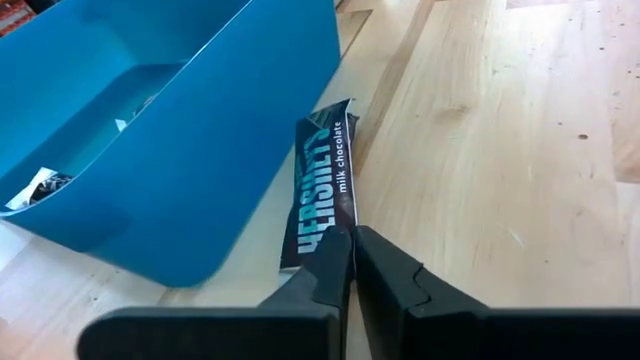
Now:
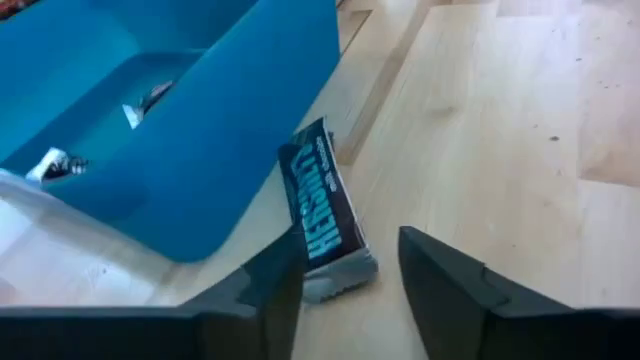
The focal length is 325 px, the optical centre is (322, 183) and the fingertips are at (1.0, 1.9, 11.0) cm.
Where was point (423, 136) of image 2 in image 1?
[434, 139]
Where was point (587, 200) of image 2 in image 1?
[629, 205]
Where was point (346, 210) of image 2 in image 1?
[350, 217]
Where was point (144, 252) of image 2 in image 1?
[135, 278]
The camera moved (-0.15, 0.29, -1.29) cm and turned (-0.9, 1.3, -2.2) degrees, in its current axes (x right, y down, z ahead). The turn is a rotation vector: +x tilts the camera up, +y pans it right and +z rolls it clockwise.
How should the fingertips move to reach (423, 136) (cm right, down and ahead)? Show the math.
In image 1: (434, 139)
Lens distortion: small
Without the rotation = (434, 139) rotated by (0.9, -1.3, 2.2) degrees = (428, 138)
Parallax in x = 428 - 423 = 5 px, too small to triangulate
Depth ≈ 16.3 cm
Right of the camera = (x - centre x) · depth / focal length = (423 - 322) · 16.3 / 325 = 5.1 cm
Down from the camera = (y - centre y) · depth / focal length = (136 - 183) · 16.3 / 325 = -2.4 cm
Offset = (right, down, depth) - fingertips = (5.1, -2.4, 16.3) - (1.0, 1.9, 11.0) = (4.1, -4.3, 5.3) cm
Is that point where the fingertips would close? no
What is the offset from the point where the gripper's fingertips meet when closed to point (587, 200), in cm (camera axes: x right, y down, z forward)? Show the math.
In image 1: (629, 205)
Lens distortion: small
Without the rotation = (629, 205) rotated by (0.9, -1.3, 2.2) degrees = (614, 211)
Parallax in x = 614 - 587 = 27 px
Pixels from centre = 614 - 322 = 292 px
Depth = (focal length · move right - pixels from centre · move ahead) / parallax = (325 · (-0.15) - 292 · (-1.29)) / 27 = (-48.75 - (-376.68)) / 27 = 327.93 / 27 = 12.1 cm
Right of the camera = (x - centre x) · depth / focal length = (587 - 322) · 12.1 / 325 = 9.9 cm
Down from the camera = (y - centre y) · depth / focal length = (200 - 183) · 12.1 / 325 = 0.6 cm
Offset = (right, down, depth) - fingertips = (9.9, 0.6, 12.1) - (1.0, 1.9, 11.0) = (8.9, -1.3, 1.1) cm
Is that point where the fingertips would close? no
